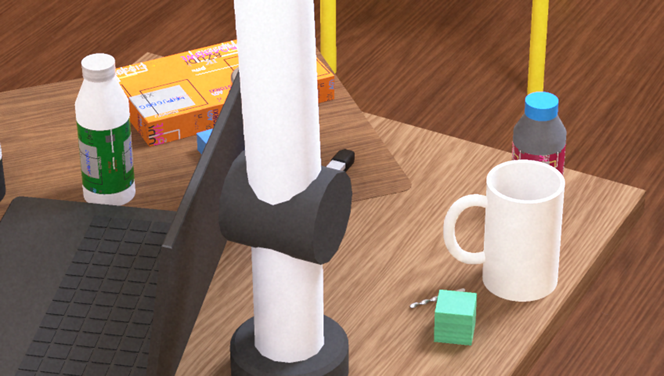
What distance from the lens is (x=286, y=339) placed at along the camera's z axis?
1525 millimetres

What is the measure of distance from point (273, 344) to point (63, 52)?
83.12 inches

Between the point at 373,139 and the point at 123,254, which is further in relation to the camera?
the point at 373,139

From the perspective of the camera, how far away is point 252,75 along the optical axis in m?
1.387

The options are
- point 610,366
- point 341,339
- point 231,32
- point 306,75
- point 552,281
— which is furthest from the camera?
point 231,32

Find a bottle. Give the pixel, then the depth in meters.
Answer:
(104, 134), 1.740 meters

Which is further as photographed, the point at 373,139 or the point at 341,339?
the point at 373,139

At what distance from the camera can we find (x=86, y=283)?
166.3 centimetres

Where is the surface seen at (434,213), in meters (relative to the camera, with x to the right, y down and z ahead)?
(0.096, 0.024, 1.774)

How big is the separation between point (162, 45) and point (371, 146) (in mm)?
1754

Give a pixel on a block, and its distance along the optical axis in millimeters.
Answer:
(455, 317), 1596 millimeters

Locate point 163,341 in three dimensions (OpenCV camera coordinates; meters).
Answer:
(-0.129, 0.117, 1.458)

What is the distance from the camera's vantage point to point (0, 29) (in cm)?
363.1

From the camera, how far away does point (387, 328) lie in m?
1.630

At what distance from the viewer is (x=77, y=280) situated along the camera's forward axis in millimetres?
1668

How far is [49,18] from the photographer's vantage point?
3.666 m

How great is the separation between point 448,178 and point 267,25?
50.6cm

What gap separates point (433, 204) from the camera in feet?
5.864

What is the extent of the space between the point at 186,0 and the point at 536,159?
6.779 ft
